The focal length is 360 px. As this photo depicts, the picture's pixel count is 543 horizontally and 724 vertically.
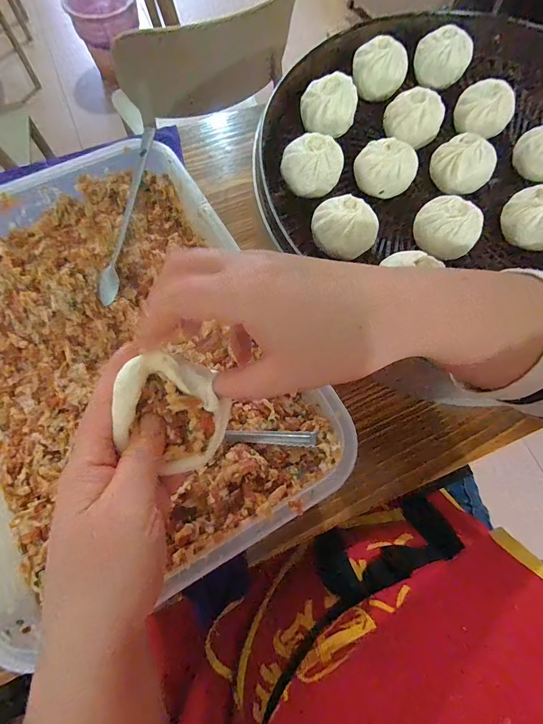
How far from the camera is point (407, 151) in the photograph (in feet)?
1.305

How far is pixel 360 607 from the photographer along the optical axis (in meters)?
0.278

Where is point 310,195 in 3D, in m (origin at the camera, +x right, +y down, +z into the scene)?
(0.043, -0.185, 0.405)

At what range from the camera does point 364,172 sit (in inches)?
15.97

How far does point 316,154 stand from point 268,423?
0.923 feet

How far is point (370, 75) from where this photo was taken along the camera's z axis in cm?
44.5

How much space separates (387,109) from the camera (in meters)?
0.441

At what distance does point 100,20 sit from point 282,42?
1326mm

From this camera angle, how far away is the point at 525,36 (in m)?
0.479

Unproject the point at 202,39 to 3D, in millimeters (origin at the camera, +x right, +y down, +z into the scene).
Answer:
(-138, -641, 723)

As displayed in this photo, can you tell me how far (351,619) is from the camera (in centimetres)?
27.3

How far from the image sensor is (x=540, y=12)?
139.8 cm

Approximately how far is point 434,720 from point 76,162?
0.498m

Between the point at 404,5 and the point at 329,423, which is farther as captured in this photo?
the point at 404,5

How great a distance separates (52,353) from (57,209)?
0.483ft

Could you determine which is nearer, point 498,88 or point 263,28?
point 498,88

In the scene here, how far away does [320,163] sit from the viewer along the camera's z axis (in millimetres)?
383

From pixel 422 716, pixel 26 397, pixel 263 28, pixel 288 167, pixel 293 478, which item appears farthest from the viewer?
pixel 263 28

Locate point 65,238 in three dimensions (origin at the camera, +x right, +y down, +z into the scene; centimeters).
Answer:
(-20.5, -12.3, 36.2)

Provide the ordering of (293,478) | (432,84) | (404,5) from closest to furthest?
(293,478), (432,84), (404,5)

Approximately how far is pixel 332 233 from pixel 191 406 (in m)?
0.243

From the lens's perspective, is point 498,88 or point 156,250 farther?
point 498,88

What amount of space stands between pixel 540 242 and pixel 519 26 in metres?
0.337
